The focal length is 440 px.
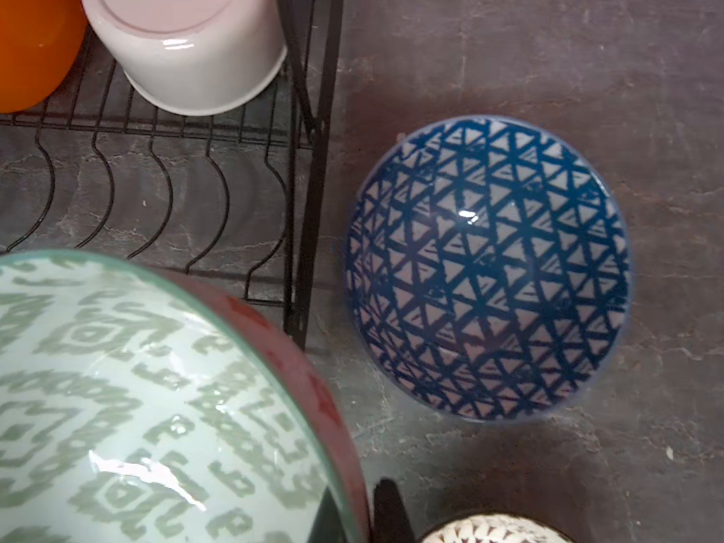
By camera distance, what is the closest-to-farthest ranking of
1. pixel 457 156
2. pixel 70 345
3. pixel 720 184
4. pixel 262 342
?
pixel 262 342, pixel 70 345, pixel 457 156, pixel 720 184

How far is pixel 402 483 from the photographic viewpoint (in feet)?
0.818

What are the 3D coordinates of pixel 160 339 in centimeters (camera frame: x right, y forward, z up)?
(-5.6, 12.2, -1.8)

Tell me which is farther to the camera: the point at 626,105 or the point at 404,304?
the point at 626,105

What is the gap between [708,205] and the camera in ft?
0.913

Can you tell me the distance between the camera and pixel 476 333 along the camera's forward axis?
218 mm

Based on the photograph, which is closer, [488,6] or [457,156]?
[457,156]

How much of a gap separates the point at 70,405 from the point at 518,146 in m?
0.186

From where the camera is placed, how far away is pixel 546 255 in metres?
0.214

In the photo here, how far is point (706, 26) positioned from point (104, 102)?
0.400 meters

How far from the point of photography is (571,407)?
0.257 m

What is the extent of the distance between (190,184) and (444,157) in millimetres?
151

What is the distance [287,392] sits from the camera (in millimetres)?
69

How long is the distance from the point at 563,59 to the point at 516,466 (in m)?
0.245

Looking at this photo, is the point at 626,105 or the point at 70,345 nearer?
the point at 70,345

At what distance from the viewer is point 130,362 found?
0.412 ft

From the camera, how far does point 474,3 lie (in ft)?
0.997

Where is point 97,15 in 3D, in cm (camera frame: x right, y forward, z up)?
(-13.3, 21.5, 12.1)

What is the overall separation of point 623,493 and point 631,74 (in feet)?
0.802

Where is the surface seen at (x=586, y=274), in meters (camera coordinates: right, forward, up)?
(0.098, 0.196, -0.001)

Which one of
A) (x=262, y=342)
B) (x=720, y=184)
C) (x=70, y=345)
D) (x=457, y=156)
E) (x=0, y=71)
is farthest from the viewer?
(x=720, y=184)

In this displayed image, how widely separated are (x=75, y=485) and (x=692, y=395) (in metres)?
0.302

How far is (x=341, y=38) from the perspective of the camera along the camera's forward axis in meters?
0.299
